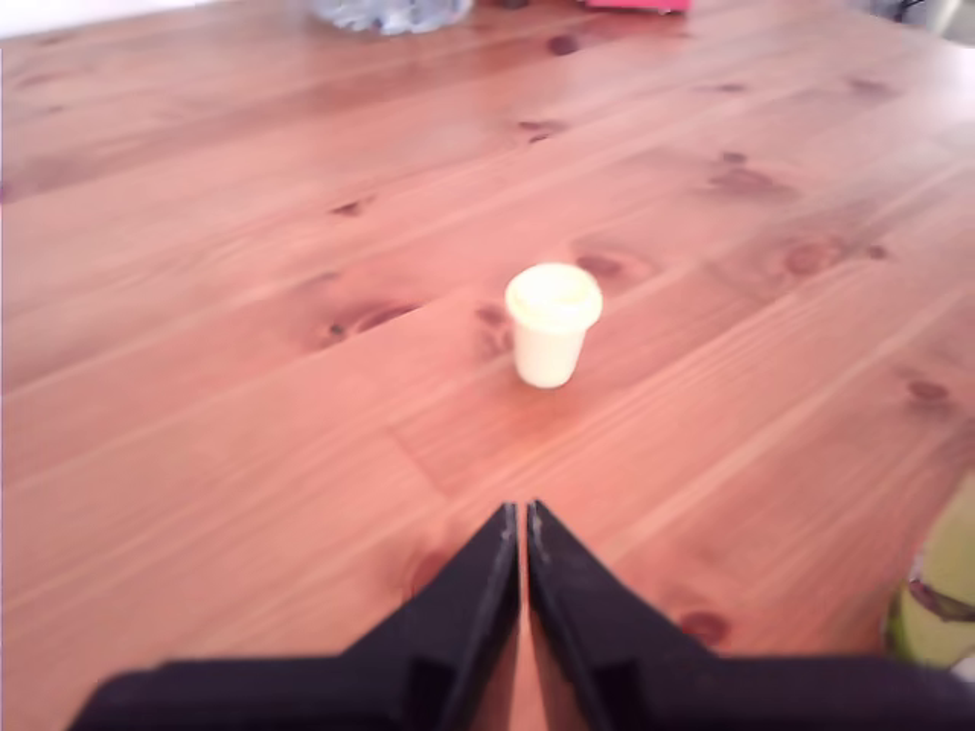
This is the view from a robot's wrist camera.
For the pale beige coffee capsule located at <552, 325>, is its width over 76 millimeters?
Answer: nope
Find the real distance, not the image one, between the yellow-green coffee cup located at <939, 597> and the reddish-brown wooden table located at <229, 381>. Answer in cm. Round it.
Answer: They're about 25 centimeters apart.
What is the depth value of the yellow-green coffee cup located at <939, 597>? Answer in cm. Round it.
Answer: The camera is 18 centimeters from the yellow-green coffee cup located at <939, 597>.
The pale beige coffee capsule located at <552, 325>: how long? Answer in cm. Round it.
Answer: Roughly 5 centimeters at its longest.
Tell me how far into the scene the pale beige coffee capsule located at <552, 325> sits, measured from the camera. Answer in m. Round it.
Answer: Close to 0.25 meters.
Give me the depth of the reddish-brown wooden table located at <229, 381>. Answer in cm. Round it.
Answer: Estimated at 28 centimeters.
